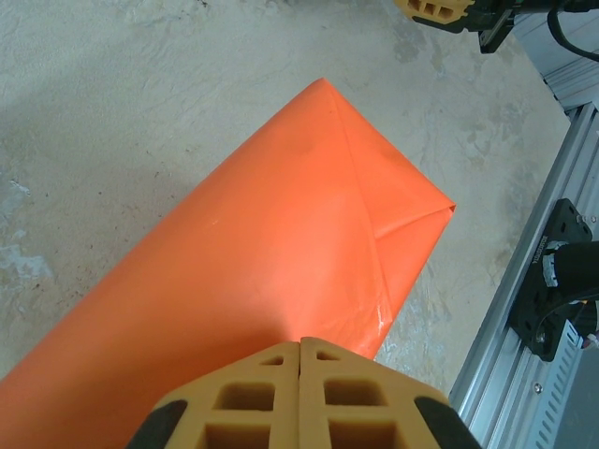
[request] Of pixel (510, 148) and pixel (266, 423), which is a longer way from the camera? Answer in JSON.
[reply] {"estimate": "pixel (510, 148)"}
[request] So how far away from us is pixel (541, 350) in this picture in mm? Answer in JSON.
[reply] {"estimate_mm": 376}
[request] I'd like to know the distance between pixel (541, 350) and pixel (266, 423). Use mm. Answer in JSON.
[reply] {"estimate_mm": 423}
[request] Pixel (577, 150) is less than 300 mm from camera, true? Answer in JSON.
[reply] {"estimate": false}
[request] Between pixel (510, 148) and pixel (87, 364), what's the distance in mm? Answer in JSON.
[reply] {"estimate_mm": 478}
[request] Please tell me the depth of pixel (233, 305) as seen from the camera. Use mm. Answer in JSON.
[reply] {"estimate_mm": 87}
